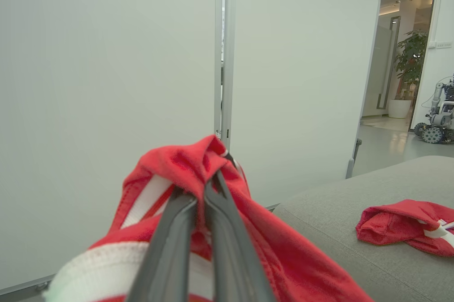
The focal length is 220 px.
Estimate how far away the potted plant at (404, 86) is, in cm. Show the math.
Actual size: about 151.8 cm
Endpoints: (399, 118), (414, 30)
Size in the image = sqrt((414 - 399)^2 + (118 - 30)^2) = 89 px
Depth = focal length * actual size / size in the image = 220 * 151.8 / 89 = 375.2 cm
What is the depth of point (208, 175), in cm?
8.4
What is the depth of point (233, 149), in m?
0.916
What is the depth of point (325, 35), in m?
1.013
